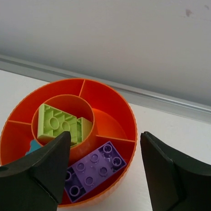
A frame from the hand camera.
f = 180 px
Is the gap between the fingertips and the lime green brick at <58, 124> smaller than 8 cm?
Yes.
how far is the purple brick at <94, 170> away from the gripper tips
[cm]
4.6
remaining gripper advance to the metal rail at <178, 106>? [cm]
14.8
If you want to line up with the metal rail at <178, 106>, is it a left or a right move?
right
